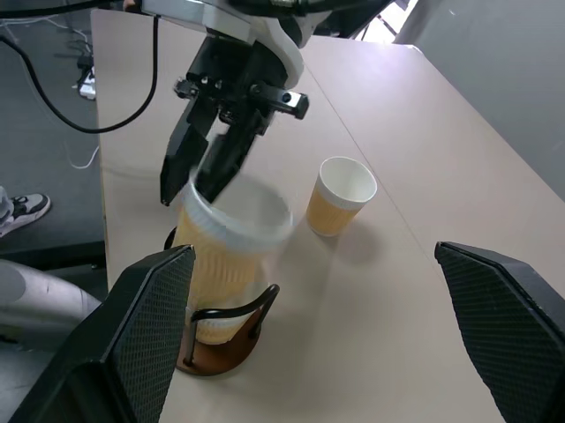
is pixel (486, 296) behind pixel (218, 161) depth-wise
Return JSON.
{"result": false}
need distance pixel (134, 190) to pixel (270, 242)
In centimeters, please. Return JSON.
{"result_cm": 26.9}
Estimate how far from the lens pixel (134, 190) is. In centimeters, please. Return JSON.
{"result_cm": 42.0}
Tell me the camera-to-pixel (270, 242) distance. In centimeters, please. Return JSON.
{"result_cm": 21.5}
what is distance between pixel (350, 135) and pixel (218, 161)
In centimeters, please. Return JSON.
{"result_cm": 44.3}
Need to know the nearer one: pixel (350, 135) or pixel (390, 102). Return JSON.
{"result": "pixel (350, 135)"}
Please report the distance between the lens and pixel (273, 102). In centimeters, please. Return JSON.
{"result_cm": 20.6}
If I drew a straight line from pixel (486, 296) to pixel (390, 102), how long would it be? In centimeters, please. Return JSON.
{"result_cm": 72.0}
